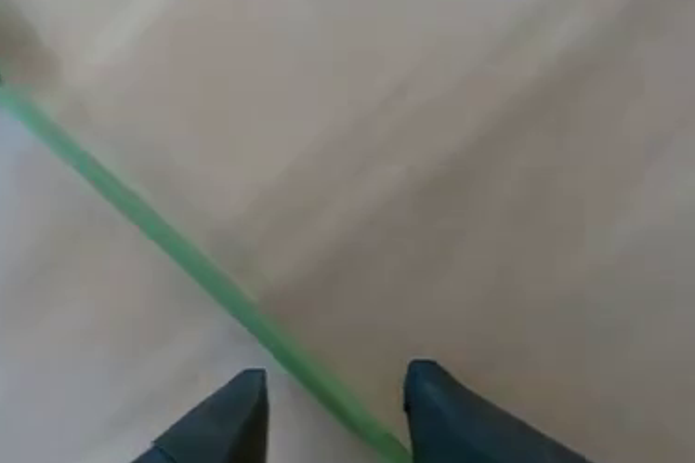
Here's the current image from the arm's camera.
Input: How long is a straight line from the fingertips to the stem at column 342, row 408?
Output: 15 mm
